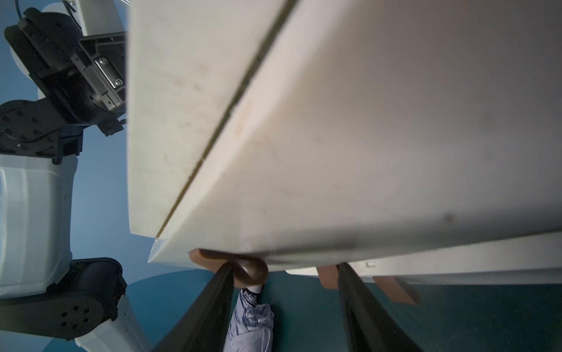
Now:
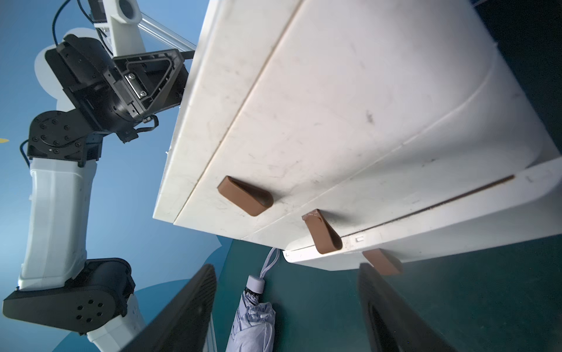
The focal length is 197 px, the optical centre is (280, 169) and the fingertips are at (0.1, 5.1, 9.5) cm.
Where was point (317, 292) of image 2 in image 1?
[317, 296]
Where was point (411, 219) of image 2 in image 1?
[438, 253]
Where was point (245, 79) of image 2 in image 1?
[213, 98]
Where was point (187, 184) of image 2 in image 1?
[158, 214]
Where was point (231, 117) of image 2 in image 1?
[200, 149]
